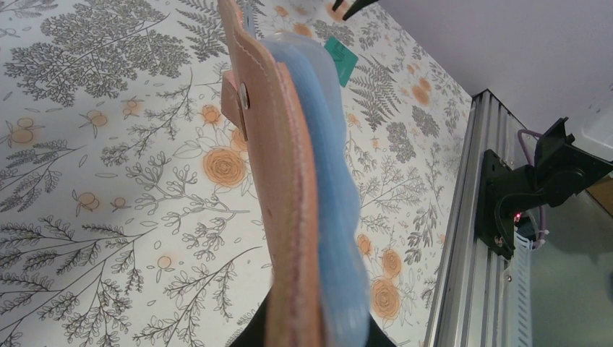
Estimate depth: pixel (285, 24). Use cm.

42

At what distance from the camera does pixel (126, 45) appear, in cm?

29

Find the distance between pixel (196, 214) and the camera. Use cm.

25

in the picture how much farther away pixel (384, 49) is than pixel (91, 92)
Use cm.

28

From the camera's viewpoint, is pixel (510, 46) closer in than pixel (439, 329)? True or false?

false

Give the 3D distance separating pixel (126, 45) and pixel (285, 24). Use cm.

21

